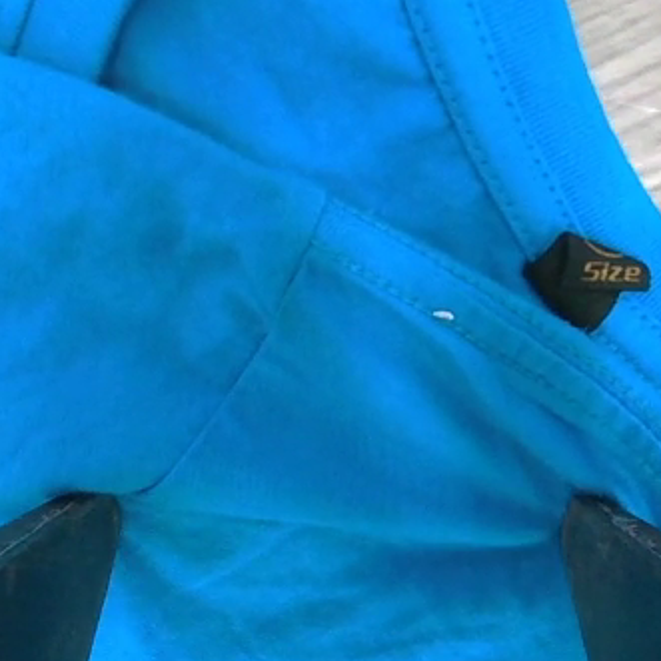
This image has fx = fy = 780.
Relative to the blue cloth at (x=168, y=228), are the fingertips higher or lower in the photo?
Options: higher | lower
lower
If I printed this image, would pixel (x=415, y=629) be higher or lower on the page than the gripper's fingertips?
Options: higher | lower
lower
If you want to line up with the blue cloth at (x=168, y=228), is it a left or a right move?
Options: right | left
left
